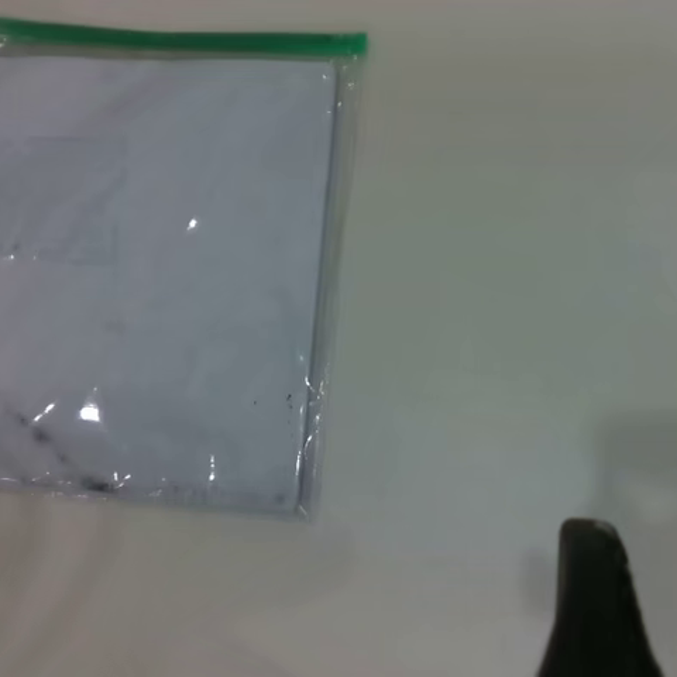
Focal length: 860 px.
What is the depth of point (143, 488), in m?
0.415
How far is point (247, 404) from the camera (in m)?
0.415
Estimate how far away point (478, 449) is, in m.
0.401
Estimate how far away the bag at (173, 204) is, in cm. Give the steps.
True size ≈ 23.7 cm
Endpoints: (160, 501), (181, 34)
Apparent size = sqrt((181 - 160)^2 + (501 - 34)^2) = 467 px
Distance = focal length * true size / apparent size = 860 * 23.7 / 467 = 43.6 cm
